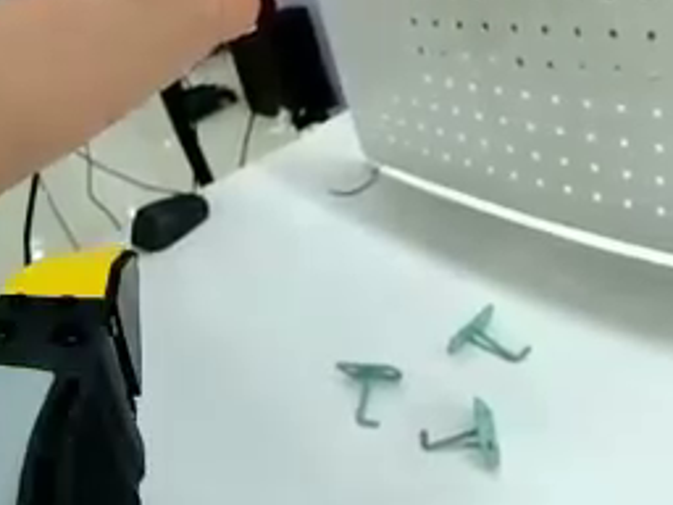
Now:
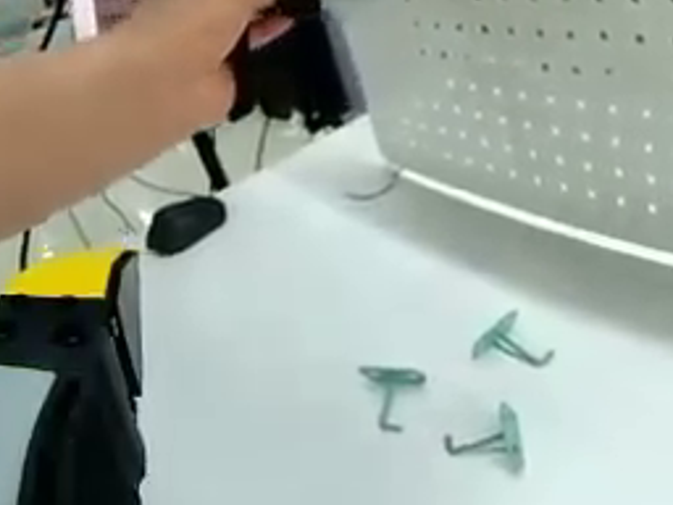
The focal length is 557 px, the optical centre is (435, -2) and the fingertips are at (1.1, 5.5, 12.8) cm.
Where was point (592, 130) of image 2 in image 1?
[568, 125]
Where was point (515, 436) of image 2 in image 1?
[490, 432]
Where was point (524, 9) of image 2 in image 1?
[499, 4]
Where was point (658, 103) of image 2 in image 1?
[633, 98]
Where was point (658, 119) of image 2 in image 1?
[633, 114]
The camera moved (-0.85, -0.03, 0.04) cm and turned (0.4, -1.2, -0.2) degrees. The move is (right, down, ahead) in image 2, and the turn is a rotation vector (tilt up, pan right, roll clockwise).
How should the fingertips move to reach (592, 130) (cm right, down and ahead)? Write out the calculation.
Same point in image 1: (568, 125)
Lens distortion: too large to triangulate
Depth by eye ≈ 37.1 cm
Right of the camera ≈ 11.0 cm
Down from the camera ≈ 9.2 cm
Offset = (right, down, depth) - fingertips = (11.0, 9.2, 37.1) - (1.1, 5.5, 12.8) = (9.9, 3.7, 24.3) cm
Would the fingertips close on that exact spot? no
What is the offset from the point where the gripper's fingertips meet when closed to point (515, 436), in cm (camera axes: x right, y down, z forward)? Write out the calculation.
Same point in image 1: (490, 432)
Lens distortion: too large to triangulate
Depth by eye ≈ 23.1 cm
Right of the camera ≈ 4.4 cm
Down from the camera ≈ 23.8 cm
Offset = (right, down, depth) - fingertips = (4.4, 23.8, 23.1) - (1.1, 5.5, 12.8) = (3.3, 18.3, 10.3) cm
Would the fingertips close on that exact spot? no
